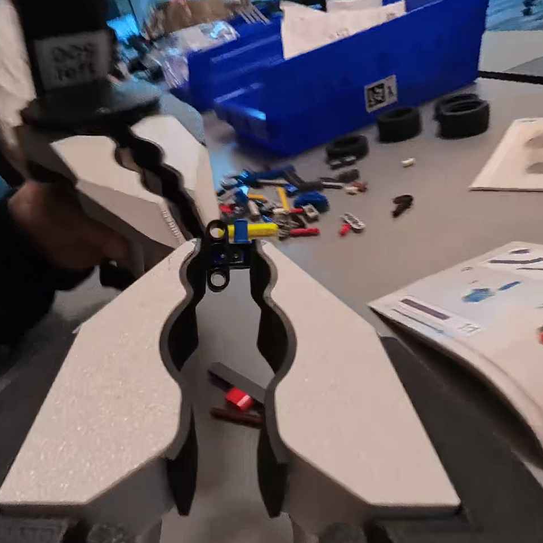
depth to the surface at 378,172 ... 44.0 centimetres
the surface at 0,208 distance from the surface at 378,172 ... 32.1 centimetres
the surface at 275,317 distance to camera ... 10.1 centimetres
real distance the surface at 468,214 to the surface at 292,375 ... 29.6 centimetres
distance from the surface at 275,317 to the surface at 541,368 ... 14.3 centimetres
